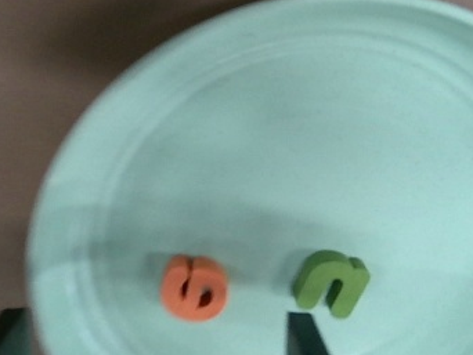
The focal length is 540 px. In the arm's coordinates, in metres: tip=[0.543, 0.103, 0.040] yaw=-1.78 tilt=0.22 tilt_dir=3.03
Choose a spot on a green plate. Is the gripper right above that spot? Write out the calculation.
Green plate: at (470, 120)
Going straight down, the gripper lands at: (164, 263)
Offset right in the image ≈ 0.108 m
Offset up in the image ≈ 0.054 m
Image right, in the arm's axes = (cos(yaw), sin(yaw)) = (cos(-1.78), sin(-1.78)) = (-0.208, -0.978)
Image up, in the arm's axes = (-sin(yaw), cos(yaw)) = (0.978, -0.208)
Move = offset right × image right + offset up × image up = 0.108 × (-0.208, -0.978) + 0.054 × (0.978, -0.208) = (0.030, -0.117) m
New position = tip + move = (0.543, 0.103) + (0.030, -0.117) = (0.573, -0.014) m
Distance to move = √(0.030² + (-0.117)²) = 0.121 m
Lined up (within 0.02 m)? 0.121 ≥ 0.02, so no
